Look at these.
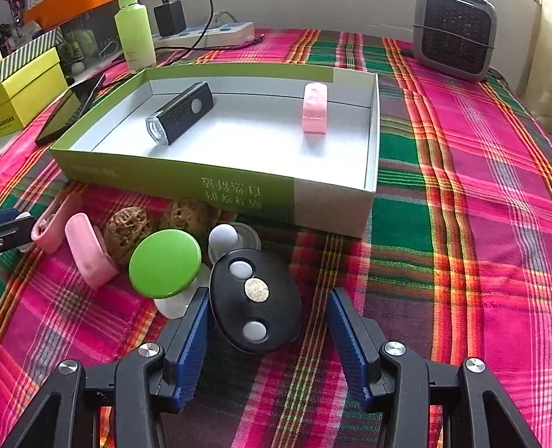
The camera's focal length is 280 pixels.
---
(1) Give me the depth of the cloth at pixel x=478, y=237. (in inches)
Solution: 5.6
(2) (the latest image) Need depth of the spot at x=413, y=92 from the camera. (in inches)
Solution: 10.0
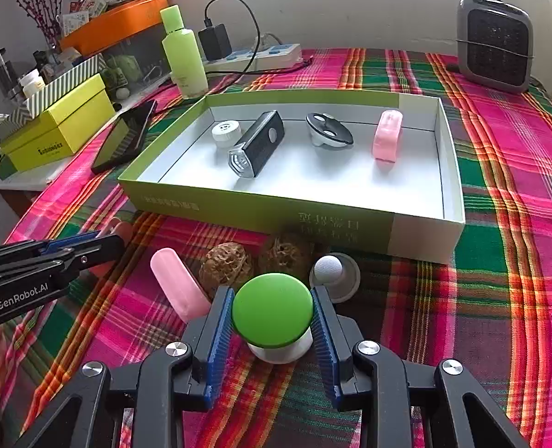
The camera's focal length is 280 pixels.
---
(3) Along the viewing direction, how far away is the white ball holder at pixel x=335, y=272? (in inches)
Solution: 4.7
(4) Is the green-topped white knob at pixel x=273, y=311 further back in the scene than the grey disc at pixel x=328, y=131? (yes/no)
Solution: no
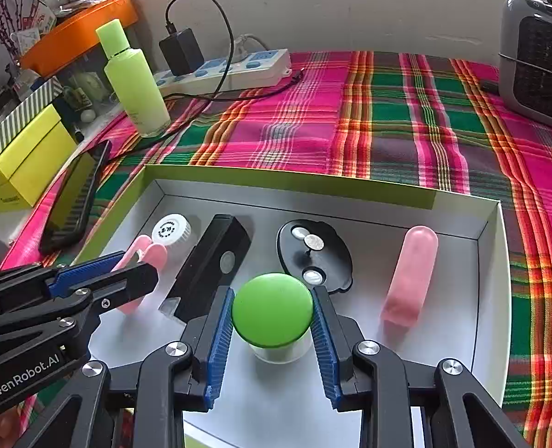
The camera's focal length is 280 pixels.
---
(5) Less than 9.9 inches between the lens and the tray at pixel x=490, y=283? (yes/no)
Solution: yes
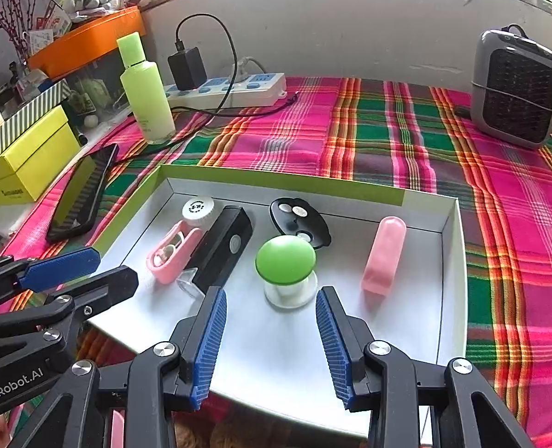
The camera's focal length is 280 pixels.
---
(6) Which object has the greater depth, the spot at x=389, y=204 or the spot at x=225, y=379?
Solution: spot at x=389, y=204
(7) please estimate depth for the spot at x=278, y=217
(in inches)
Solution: 7.2
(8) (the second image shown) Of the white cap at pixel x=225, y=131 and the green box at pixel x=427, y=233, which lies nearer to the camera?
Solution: green box
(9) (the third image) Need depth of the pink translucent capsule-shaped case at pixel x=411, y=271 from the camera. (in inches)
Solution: 4.6
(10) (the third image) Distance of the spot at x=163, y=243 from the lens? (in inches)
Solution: 6.7
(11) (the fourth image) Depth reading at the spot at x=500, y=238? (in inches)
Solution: 6.7
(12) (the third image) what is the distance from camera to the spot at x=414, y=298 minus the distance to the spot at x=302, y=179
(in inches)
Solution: -1.8
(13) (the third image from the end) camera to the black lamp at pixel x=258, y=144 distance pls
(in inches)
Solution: 8.5
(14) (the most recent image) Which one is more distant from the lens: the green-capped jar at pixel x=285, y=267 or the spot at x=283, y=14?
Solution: spot at x=283, y=14
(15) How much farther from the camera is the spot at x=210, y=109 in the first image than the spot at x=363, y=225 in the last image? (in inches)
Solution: 1.6
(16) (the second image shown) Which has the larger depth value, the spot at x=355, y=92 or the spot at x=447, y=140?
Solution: spot at x=355, y=92
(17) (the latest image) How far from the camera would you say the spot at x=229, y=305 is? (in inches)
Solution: 6.8
